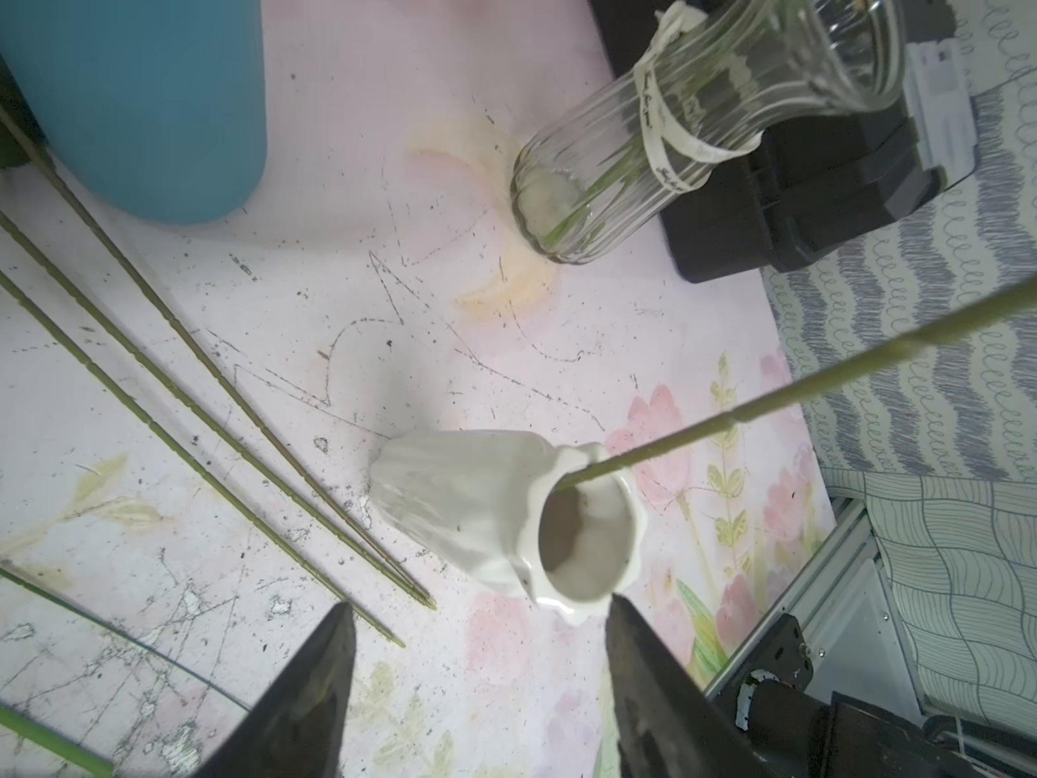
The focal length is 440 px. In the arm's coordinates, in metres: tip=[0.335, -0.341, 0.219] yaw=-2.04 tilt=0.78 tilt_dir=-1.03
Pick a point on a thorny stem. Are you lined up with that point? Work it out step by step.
Thorny stem: at (0, 111)
Where the gripper would land if lowered straight down: (331, 519)
Error right in the picture ≈ -0.161 m
Error up in the picture ≈ 0.181 m
Picture right, in the arm's axes = (cos(yaw), sin(yaw)) = (cos(-2.04), sin(-2.04)) = (-0.452, -0.892)
Picture up, in the arm's axes = (-sin(yaw), cos(yaw)) = (0.892, -0.452)
Move = error right · picture right + error up · picture up = -0.161 · (-0.452, -0.892) + 0.181 · (0.892, -0.452) = (0.234, 0.062) m
Target = tip + move = (0.335, -0.341) + (0.234, 0.062) = (0.569, -0.279) m
Distance to move = √(0.234² + 0.062²) = 0.242 m
Lined up (within 0.02 m)? 0.242 ≥ 0.02, so no
